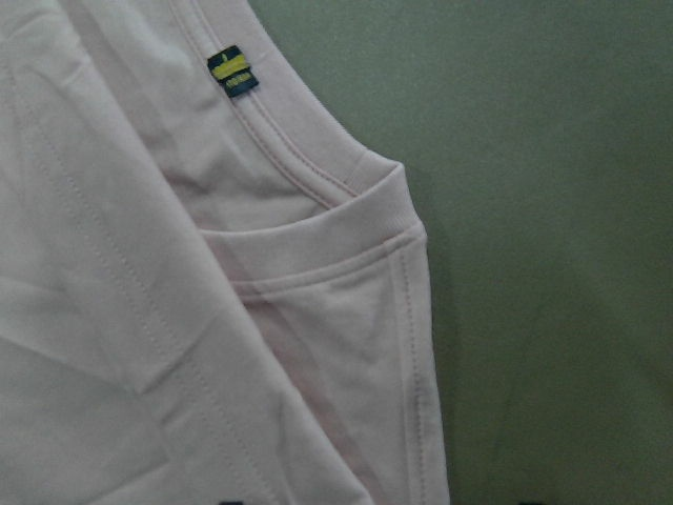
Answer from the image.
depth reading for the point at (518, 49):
157 millimeters.
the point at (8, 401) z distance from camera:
158 millimeters.
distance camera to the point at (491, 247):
151 millimeters.
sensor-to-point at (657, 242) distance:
147 millimeters.
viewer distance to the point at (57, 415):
157 millimeters.
